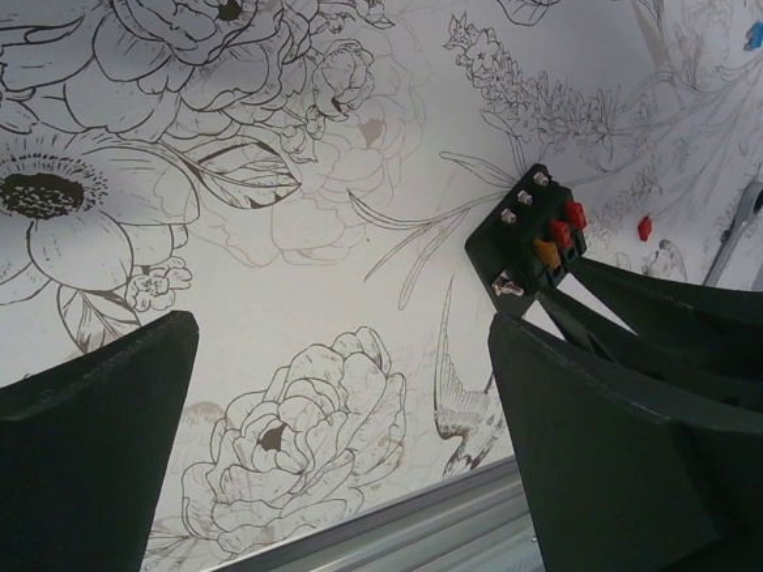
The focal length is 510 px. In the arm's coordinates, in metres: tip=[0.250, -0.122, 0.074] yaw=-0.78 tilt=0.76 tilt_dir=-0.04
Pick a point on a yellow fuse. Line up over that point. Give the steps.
Yellow fuse: pixel (546, 251)
Spot straight below the gripper: (227, 249)
Gap right in the image ≈ 0.174 m
Gap up in the image ≈ -0.032 m
Image right, in the arm's axes = (cos(yaw), sin(yaw)) = (cos(-0.78), sin(-0.78)) = (0.711, -0.703)
Image up, in the arm's axes = (-sin(yaw), cos(yaw)) = (0.703, 0.711)
Move = gap right * image right + gap up * image up = 0.174 * (0.711, -0.703) + (-0.032) * (0.703, 0.711) = (0.101, -0.145) m
Target = tip + move = (0.250, -0.122) + (0.101, -0.145) = (0.351, -0.267) m
Length of the move = sqrt(0.101^2 + (-0.145)^2) = 0.177 m
Already lined up (within 0.02 m)? 0.177 >= 0.02, so no
